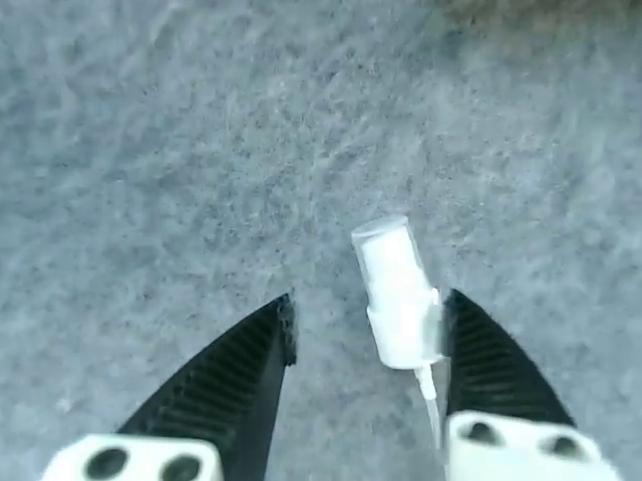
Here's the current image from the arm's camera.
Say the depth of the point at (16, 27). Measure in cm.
About 12.6 cm

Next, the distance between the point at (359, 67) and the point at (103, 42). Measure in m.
About 0.071 m

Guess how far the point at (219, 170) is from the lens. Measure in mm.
About 135 mm

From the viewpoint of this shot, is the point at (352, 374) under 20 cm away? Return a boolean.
True

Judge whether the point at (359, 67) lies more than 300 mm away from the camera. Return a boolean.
False

